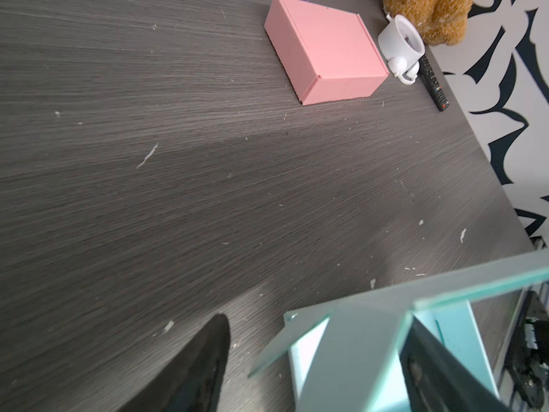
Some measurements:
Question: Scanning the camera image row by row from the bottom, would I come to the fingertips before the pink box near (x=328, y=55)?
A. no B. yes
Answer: B

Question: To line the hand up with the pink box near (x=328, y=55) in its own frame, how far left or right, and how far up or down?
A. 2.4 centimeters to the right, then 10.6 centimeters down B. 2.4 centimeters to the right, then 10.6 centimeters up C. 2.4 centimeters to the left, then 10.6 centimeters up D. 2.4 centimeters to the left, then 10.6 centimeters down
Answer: B

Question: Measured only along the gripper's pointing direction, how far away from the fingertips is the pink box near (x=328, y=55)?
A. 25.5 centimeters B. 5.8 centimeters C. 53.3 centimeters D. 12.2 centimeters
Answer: A

